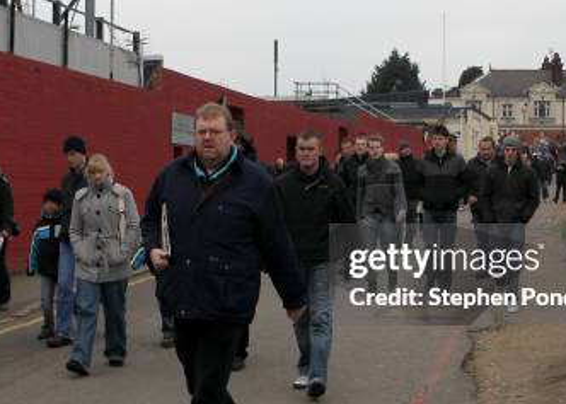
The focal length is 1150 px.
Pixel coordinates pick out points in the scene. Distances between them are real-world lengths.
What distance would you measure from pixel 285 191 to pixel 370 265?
449 cm

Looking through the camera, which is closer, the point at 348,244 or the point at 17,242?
the point at 348,244

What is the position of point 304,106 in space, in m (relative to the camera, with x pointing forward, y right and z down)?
(53.53, 0.99, -4.44)

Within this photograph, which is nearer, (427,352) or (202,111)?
(202,111)

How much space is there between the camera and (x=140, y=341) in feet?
35.4

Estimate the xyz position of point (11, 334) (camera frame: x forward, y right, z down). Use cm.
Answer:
(1121, -265, 130)

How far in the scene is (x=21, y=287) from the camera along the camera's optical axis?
47.9ft

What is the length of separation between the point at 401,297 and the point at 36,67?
23.0ft

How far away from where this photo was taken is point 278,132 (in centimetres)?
3428

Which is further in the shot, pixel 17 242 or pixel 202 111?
pixel 17 242

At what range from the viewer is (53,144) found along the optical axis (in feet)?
57.9

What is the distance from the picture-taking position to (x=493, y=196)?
12.5 meters

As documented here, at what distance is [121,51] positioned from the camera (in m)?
24.6

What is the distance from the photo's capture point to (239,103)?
29488 millimetres

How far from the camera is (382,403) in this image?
322 inches

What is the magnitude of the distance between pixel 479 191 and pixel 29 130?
23.7 feet

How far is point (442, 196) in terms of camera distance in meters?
12.9

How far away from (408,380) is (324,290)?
1.16 m

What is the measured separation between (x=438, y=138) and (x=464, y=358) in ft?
12.0

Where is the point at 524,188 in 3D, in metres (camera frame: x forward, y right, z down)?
(12.45, 2.58, -0.15)

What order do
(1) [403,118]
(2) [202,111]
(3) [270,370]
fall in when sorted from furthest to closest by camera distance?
(1) [403,118] > (3) [270,370] > (2) [202,111]

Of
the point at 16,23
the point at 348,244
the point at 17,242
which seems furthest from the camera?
the point at 16,23

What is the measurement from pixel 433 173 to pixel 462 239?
1401mm
